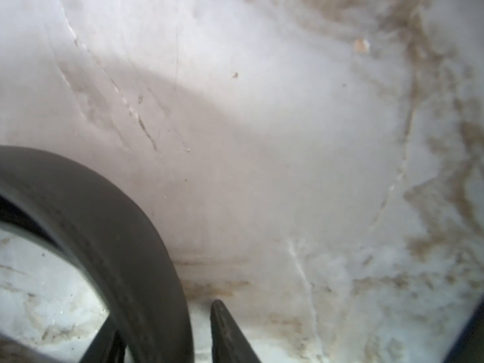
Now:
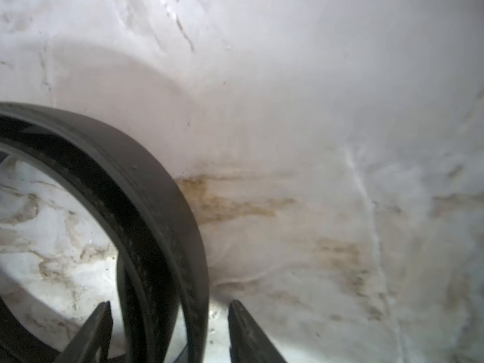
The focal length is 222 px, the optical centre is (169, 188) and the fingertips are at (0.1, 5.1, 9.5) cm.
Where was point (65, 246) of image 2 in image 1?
[24, 328]
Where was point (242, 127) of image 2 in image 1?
[202, 220]
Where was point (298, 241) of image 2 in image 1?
[252, 316]
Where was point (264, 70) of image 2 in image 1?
[220, 172]
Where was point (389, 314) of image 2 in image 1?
out of view
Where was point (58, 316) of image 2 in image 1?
out of view
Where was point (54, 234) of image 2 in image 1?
[11, 317]
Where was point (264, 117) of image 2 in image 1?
[221, 212]
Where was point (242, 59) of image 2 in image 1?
[201, 161]
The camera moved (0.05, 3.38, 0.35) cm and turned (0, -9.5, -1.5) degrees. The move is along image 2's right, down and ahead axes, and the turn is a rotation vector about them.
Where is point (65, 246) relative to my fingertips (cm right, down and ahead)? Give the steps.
In image 1: (24, 328)
Lens distortion: small
With the camera's turn undone = (24, 328) rotated by (0, 9.5, 1.5) degrees = (69, 313)
Parallax in y = 313 - 246 = 67 px
Pixels from centre = 313 - 188 = 125 px
Depth = (focal length * move down - pixels from centre * move ahead) / parallax = (222 * 3.38 - 125 * 0.35) / 67 = (750.36 - 43.75) / 67 = 706.61 / 67 = 10.5 cm
Right of the camera: about -5.0 cm
Down from the camera: about 2.6 cm
Offset = (right, down, depth) - fingertips = (-5.0, 2.6, 10.5) - (0.1, 5.1, 9.5) = (-5.1, -2.5, 1.0) cm
Between the fingers? no
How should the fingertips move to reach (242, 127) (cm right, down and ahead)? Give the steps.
In image 1: (202, 220)
Lens distortion: small
With the camera's turn undone = (202, 220) rotated by (0, 9.5, 1.5) degrees = (240, 223)
Parallax in y = 223 - 127 = 96 px
Pixels from centre = 223 - 188 = 35 px
Depth = (focal length * move down - pixels from centre * move ahead) / parallax = (222 * 3.38 - 35 * 0.35) / 96 = (750.36 - 12.25) / 96 = 738.11 / 96 = 7.7 cm
Right of the camera = (x - centre x) * depth / focal length = (242 - 169) * 7.7 / 222 = 2.5 cm
Down from the camera = (y - centre y) * depth / focal length = (127 - 188) * 7.7 / 222 = -2.1 cm
Offset = (right, down, depth) - fingertips = (2.5, -2.1, 7.7) - (0.1, 5.1, 9.5) = (2.4, -7.2, -1.8) cm
Between the fingers? no
